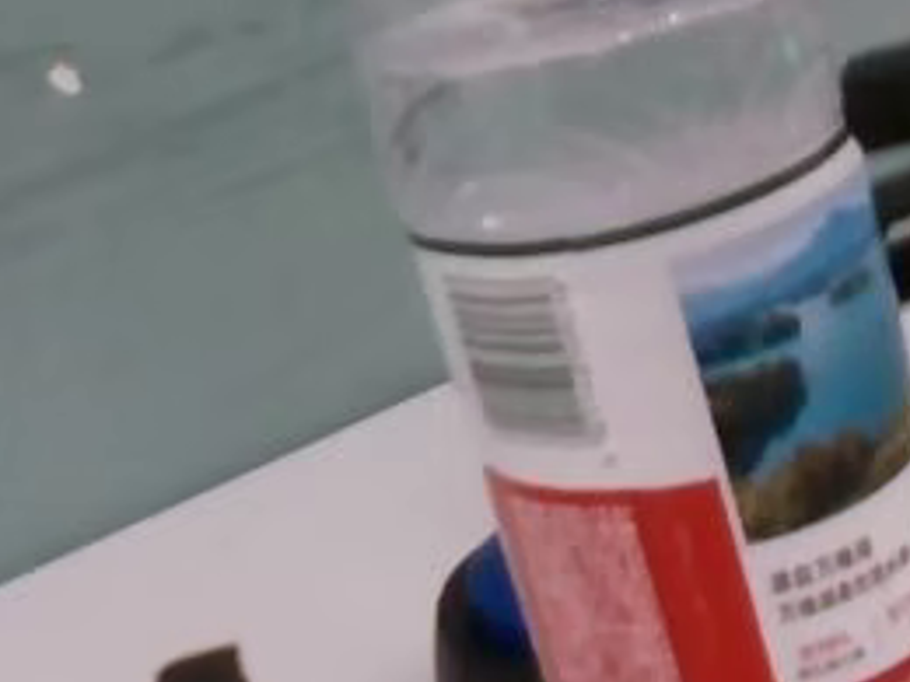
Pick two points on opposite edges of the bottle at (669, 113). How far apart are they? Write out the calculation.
Real size ≈ 6.3 cm
Opposite edges: (388, 178), (838, 74)
Size in the image = sqrt((838 - 388)^2 + (178 - 74)^2) = 462 px
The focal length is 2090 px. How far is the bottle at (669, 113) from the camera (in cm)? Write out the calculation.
Depth = focal length * real size / size in the image = 2090 * 6.3 / 462 = 28.5 cm
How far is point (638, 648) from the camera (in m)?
0.296
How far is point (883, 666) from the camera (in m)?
0.291
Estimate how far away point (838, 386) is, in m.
0.285
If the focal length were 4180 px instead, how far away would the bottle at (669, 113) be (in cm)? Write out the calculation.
Depth = focal length * real size / size in the image = 4180 * 6.3 / 462 = 57.0 cm
